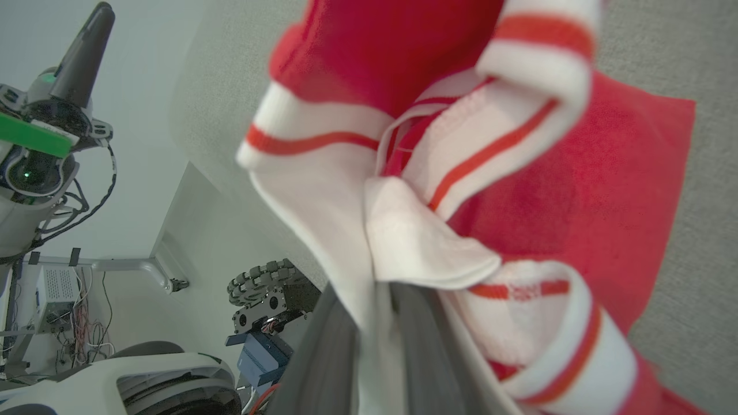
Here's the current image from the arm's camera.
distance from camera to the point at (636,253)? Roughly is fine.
14 centimeters

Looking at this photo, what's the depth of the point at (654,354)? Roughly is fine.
13 centimeters

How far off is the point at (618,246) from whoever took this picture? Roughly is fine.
14 centimeters

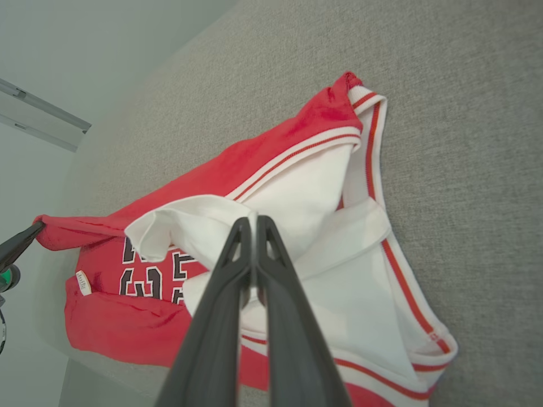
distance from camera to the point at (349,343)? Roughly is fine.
13 centimeters

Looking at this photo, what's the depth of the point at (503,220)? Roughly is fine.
13 centimeters

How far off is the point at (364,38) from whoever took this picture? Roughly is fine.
19 centimeters

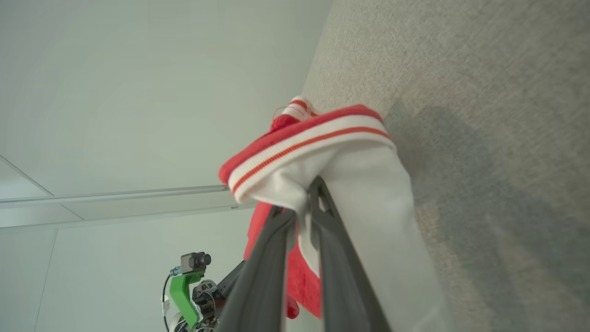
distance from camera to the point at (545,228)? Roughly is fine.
9 centimeters

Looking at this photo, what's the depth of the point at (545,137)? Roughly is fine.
9 centimeters

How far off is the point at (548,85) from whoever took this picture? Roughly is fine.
9 centimeters

